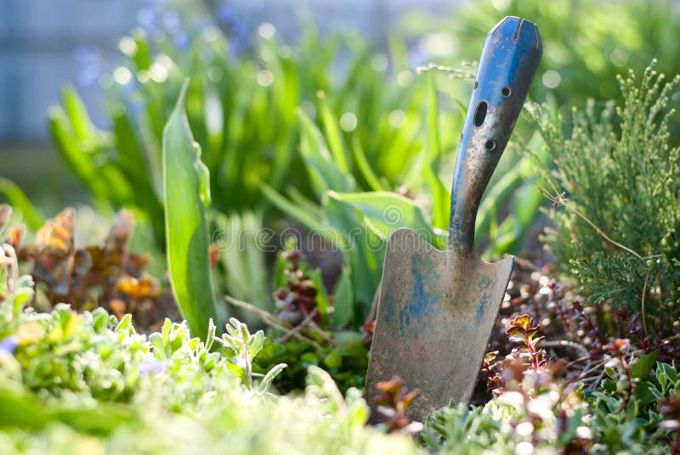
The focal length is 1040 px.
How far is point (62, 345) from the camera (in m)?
0.547
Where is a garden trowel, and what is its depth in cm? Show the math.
Position in the image: (456, 278)
Opposite edges: (408, 414), (520, 20)
Size in pixels = sqrt((520 - 408)^2 + (414 - 20)^2) = 410 px
Physical size: about 25.8 cm
Distance = focal length * physical size / size in pixels = 1040 * 25.8 / 410 = 65.4 cm
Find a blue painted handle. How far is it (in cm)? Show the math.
Position in the image: (491, 118)
Opposite edges: (452, 249), (520, 19)
Size in pixels = sqrt((520 - 452)^2 + (249 - 19)^2) = 240 px
Physical size: about 14.5 cm
Distance = focal length * physical size / size in pixels = 1040 * 14.5 / 240 = 62.8 cm
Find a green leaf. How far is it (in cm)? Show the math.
Position in the image: (186, 223)
Opposite edges: (184, 86), (201, 338)
Size in pixels = sqrt((201 - 184)^2 + (338 - 86)^2) = 253 px
Physical size: about 17.2 cm
Distance = focal length * physical size / size in pixels = 1040 * 17.2 / 253 = 70.7 cm
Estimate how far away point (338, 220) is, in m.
0.789
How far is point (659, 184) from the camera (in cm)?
66.7
